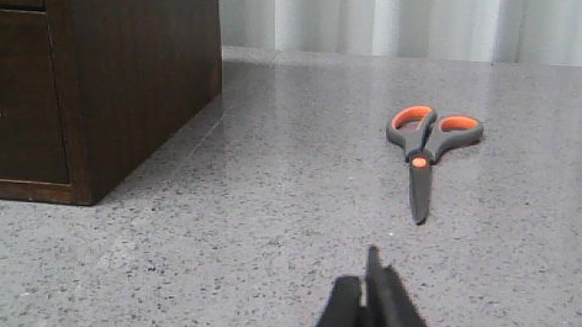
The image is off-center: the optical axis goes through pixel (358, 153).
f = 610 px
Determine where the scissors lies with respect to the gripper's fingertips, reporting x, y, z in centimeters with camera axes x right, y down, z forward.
(5.3, -4.6, 38.0)
